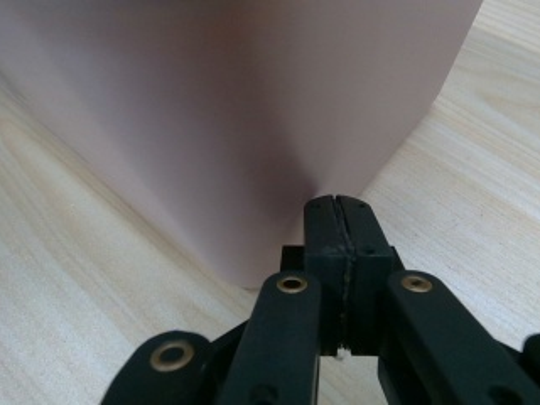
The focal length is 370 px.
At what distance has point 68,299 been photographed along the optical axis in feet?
0.491

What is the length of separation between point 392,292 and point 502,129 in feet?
0.507

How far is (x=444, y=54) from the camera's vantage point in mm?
161

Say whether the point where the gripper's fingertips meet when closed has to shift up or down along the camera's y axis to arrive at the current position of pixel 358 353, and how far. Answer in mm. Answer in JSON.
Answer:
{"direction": "down", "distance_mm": 27}

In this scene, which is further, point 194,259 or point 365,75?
point 194,259

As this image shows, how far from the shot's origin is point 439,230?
15.3 cm

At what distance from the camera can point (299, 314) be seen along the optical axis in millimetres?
63

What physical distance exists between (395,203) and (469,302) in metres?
0.051

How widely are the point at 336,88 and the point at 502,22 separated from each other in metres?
0.205

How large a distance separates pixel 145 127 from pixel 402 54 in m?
0.076

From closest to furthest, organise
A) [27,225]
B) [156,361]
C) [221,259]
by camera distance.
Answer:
[156,361] → [221,259] → [27,225]

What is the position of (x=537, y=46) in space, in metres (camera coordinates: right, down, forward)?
(0.159, -0.093, 0.203)

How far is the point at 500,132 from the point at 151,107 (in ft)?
0.581

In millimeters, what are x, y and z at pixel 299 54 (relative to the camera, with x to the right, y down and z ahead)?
(5, -27, 66)

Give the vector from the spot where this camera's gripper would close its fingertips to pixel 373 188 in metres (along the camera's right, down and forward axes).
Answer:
(0.029, -0.013, 0.054)

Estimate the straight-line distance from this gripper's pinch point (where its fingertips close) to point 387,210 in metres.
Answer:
0.059

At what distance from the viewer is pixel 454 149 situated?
0.566 feet

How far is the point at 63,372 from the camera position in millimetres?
137

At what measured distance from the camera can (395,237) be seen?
0.503 feet

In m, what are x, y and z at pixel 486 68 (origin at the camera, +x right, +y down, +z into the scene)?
(0.123, -0.076, 0.197)

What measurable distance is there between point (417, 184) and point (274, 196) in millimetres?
102

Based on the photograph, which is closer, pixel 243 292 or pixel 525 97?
pixel 243 292

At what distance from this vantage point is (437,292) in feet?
0.217

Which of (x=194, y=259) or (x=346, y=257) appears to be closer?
(x=346, y=257)

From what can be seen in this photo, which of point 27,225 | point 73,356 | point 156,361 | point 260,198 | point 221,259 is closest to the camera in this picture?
point 156,361

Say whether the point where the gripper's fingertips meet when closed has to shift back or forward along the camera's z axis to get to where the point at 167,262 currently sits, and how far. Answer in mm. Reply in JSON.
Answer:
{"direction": "forward", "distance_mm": 43}

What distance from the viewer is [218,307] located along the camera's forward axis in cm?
14.3
